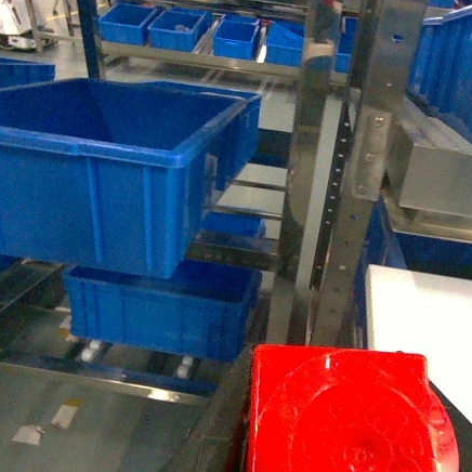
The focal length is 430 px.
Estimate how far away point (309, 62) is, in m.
0.530
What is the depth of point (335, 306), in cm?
80.1
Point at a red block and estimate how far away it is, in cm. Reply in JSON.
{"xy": [352, 433], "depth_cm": 6.5}
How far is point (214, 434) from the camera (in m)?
0.069
